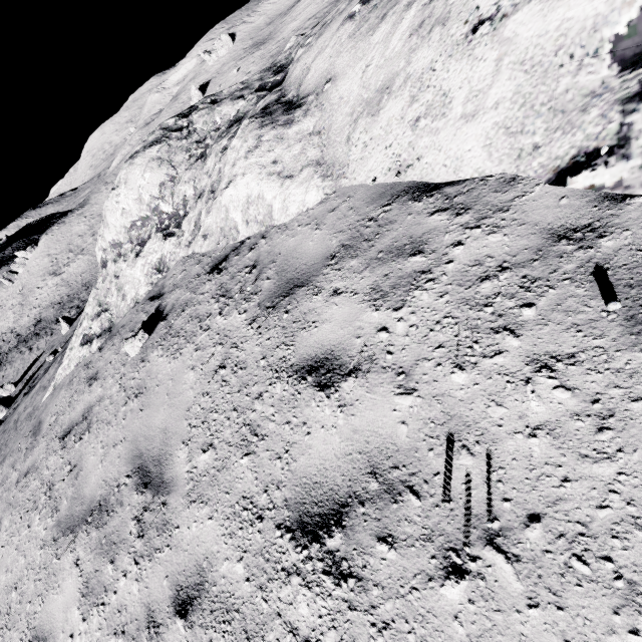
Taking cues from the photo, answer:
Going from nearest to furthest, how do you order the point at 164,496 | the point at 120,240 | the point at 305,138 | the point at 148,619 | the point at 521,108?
the point at 521,108 < the point at 148,619 < the point at 164,496 < the point at 305,138 < the point at 120,240

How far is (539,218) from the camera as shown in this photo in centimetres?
213

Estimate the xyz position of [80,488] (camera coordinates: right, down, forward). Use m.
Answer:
(-3.23, 2.25, 4.32)

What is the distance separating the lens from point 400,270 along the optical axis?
2.63m

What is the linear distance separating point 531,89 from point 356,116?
212cm

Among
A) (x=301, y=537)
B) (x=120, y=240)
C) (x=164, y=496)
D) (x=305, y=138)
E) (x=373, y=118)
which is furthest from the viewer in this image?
(x=120, y=240)

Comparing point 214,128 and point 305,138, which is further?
point 214,128

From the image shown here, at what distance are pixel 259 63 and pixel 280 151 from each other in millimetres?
55597

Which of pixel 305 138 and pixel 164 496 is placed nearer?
pixel 164 496

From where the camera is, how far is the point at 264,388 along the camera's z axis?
3002 millimetres

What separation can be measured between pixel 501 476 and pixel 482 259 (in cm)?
138

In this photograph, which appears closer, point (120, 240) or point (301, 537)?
point (301, 537)

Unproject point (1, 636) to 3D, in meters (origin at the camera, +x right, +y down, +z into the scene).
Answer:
(-3.84, 3.79, 3.86)

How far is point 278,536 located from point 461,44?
4.38 metres

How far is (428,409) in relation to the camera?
6.56ft

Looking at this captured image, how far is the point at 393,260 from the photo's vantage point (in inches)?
108

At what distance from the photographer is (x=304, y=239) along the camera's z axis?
12.4 ft

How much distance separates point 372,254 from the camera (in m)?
2.93

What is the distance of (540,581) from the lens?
139cm

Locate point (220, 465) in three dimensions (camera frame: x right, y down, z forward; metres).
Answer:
(-0.91, 1.31, 2.90)

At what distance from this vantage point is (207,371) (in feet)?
12.2

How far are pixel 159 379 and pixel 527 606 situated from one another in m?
4.31

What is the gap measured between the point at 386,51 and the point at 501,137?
2344 mm
